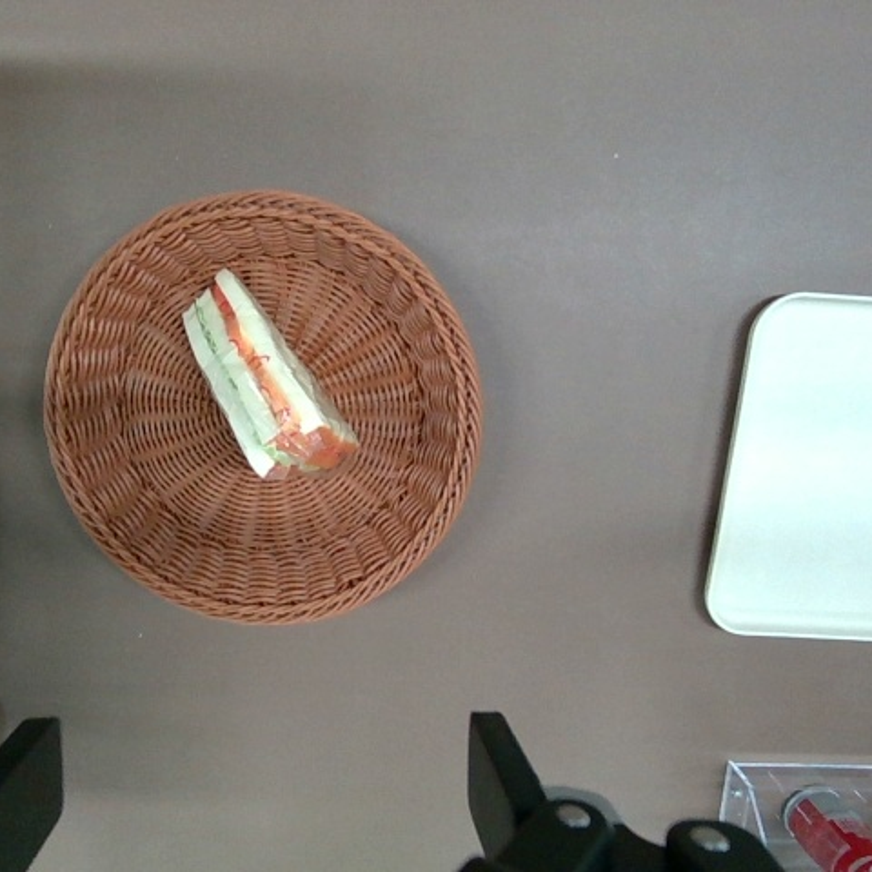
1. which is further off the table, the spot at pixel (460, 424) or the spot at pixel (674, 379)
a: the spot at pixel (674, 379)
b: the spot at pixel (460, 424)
b
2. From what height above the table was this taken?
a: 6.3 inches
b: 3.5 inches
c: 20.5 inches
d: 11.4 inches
c
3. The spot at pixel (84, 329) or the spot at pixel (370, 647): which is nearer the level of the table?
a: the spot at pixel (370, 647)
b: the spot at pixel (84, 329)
a
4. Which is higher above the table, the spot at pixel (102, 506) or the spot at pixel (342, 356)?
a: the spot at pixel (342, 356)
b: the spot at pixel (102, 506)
b
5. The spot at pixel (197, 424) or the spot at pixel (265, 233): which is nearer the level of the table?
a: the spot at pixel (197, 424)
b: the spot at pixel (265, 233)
a
